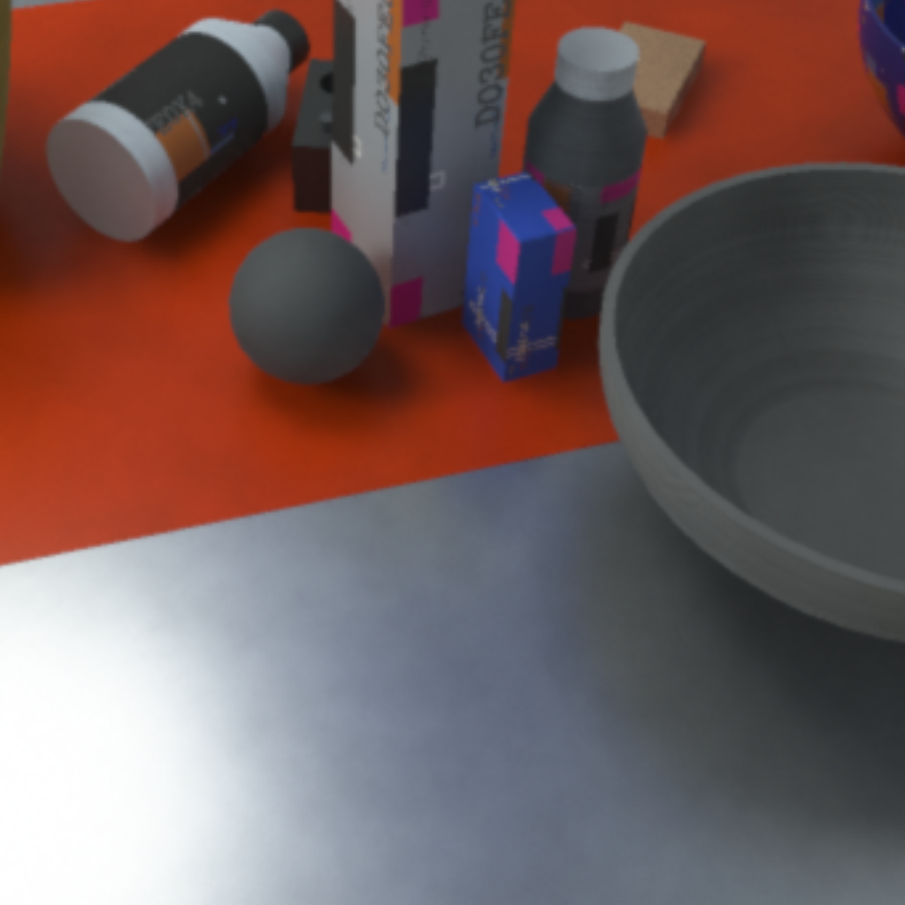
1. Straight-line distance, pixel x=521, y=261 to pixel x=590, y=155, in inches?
about 2 in
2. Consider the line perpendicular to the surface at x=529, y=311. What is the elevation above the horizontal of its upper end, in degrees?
about 0 degrees
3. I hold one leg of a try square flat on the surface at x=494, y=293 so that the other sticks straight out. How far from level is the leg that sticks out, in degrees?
about 0 degrees
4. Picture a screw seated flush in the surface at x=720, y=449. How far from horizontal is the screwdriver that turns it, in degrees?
about 60 degrees
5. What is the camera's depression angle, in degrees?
about 48 degrees
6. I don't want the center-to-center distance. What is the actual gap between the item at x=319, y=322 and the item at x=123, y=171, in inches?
about 2 in
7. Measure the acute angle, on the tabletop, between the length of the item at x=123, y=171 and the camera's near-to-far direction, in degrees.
about 27 degrees
